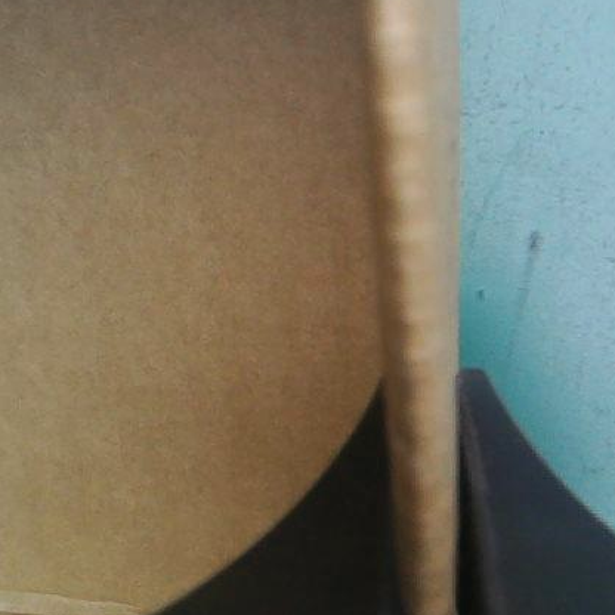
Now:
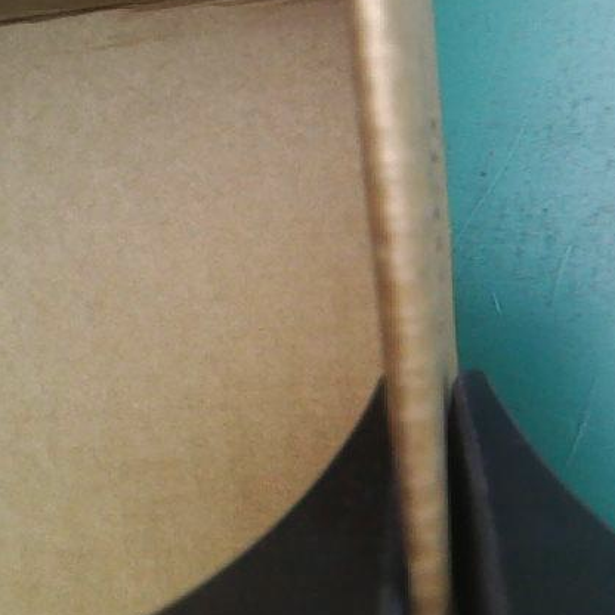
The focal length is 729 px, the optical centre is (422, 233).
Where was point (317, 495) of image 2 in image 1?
on the gripper
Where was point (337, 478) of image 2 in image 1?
on the gripper
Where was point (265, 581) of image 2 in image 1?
on the gripper
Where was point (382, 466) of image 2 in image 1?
on the gripper
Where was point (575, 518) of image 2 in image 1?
on the gripper
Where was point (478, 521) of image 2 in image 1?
on the gripper
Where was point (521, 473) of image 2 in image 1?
on the gripper
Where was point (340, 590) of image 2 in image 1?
on the gripper
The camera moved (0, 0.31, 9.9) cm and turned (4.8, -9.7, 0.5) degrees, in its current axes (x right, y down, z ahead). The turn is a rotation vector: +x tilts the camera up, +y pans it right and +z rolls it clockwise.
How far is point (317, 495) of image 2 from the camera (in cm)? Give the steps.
Same point in image 1: it moves with the camera, so can't triangulate
Estimated depth ≈ 8.2 cm
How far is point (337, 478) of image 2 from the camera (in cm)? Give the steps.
Same point in image 1: it moves with the camera, so can't triangulate
Estimated depth ≈ 8.6 cm
